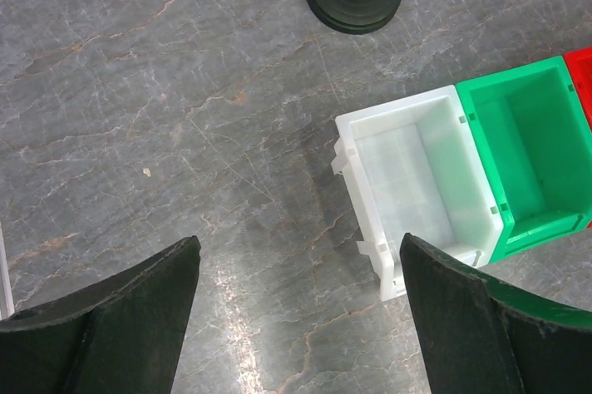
To drop the green bin at (535, 143) out of the shot soonest, which way should the camera pan, right or left?
Answer:
left
Moving sideways, through which edge could the green bin at (535, 143) leave the frame after the shorter trip: right or left?
Answer:
right
